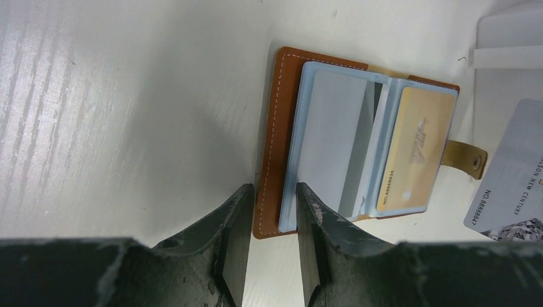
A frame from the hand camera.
Input: Which of the image's two halves, right or left, should you print if you want the grey credit card @ column 504, row 217 in the print?
Output: Right
Input: If the centre marker had to be moved to sit on the gold card @ column 426, row 105, should the marker go right or left?
Output: Right
Input: To move the grey credit card @ column 504, row 217 closer to the middle of the picture, which way would it have to go, right or left?
Output: Left
